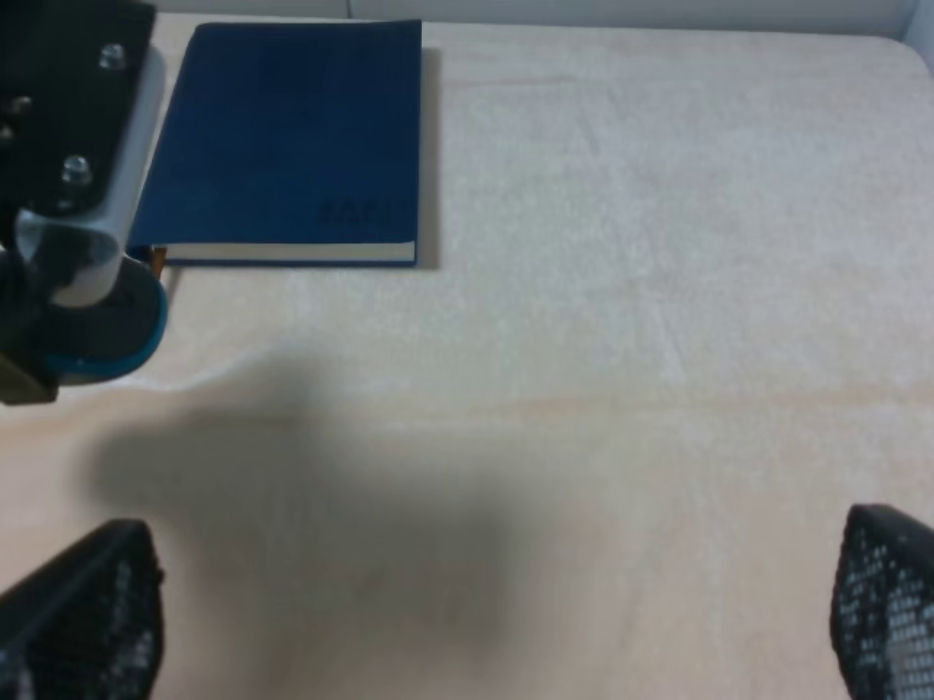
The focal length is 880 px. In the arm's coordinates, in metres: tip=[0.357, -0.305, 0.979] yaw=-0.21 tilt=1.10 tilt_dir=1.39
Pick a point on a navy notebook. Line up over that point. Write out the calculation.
Navy notebook: at (286, 156)
Spot straight below the gripper: below the picture
Offset right in the picture ≈ -0.119 m
Offset up in the picture ≈ 0.374 m
Picture right, in the arm's axes = (cos(yaw), sin(yaw)) = (cos(-0.21), sin(-0.21)) = (0.978, -0.208)
Picture up, in the arm's axes = (-sin(yaw), cos(yaw)) = (0.208, 0.978)
Move = offset right · picture right + offset up · picture up = -0.119 · (0.978, -0.208) + 0.374 · (0.208, 0.978) = (-0.039, 0.391) m
Target = tip + move = (0.357, -0.305) + (-0.039, 0.391) = (0.318, 0.086) m
Distance to move = √((-0.039)² + 0.391²) = 0.393 m
Lined up before moving (within 0.02 m)? 0.393 ≥ 0.02, so no
